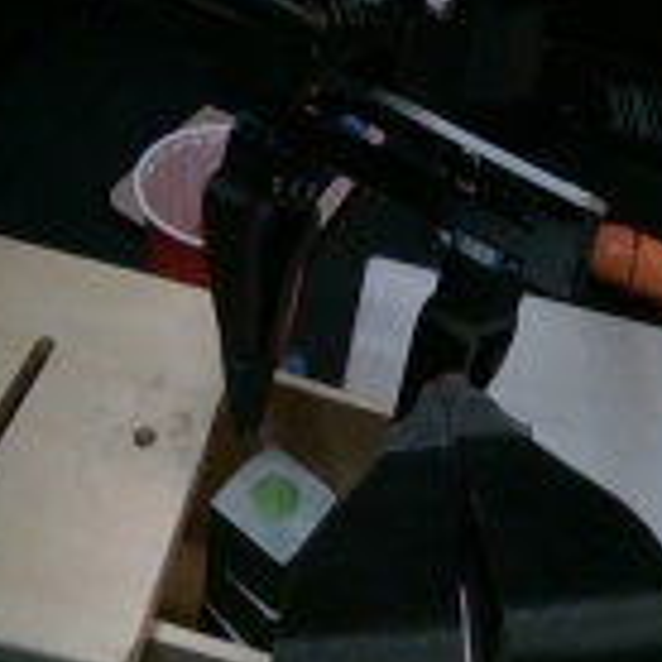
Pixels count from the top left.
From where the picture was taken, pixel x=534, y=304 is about 573mm away.
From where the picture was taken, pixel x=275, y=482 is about 324mm away.
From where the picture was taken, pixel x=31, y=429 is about 304mm away.
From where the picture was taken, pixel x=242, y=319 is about 264mm away.
